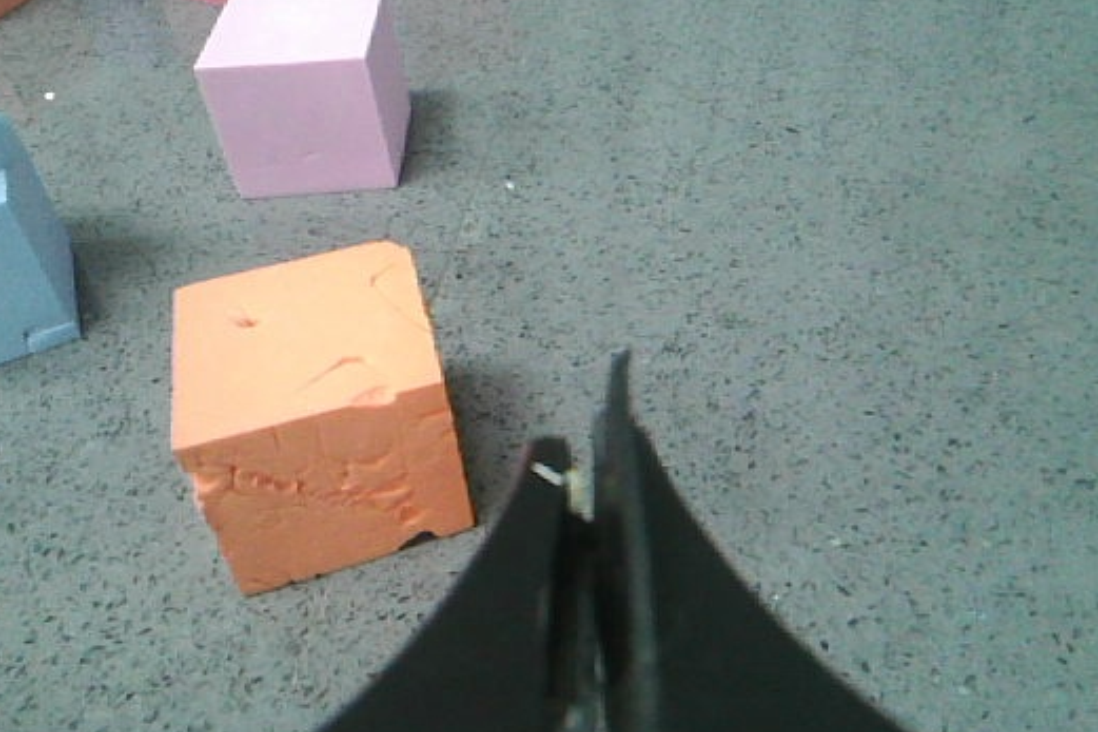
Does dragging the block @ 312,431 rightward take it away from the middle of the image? no
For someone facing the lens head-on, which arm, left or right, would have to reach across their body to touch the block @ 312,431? left
